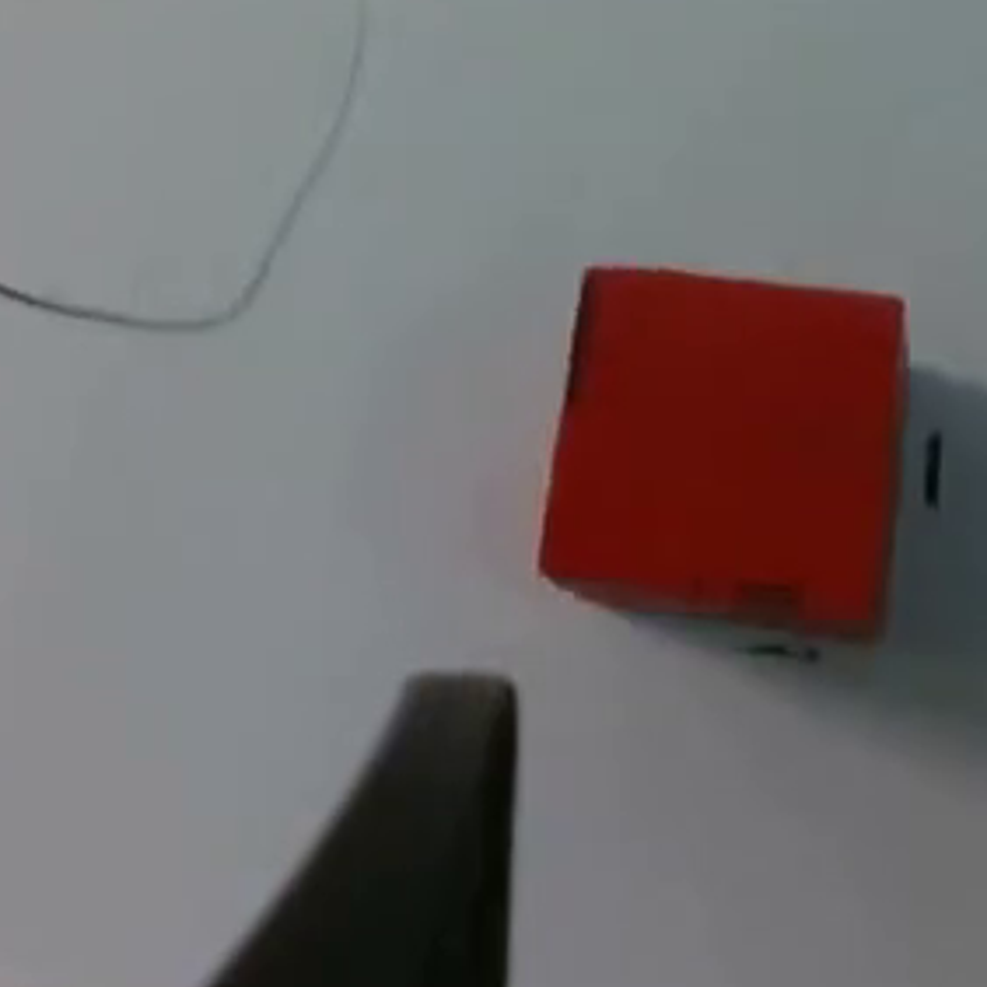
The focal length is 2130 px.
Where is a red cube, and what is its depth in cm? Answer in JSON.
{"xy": [722, 449], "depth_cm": 31.3}
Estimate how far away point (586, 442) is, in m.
0.317
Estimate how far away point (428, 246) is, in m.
0.389
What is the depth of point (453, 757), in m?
0.103
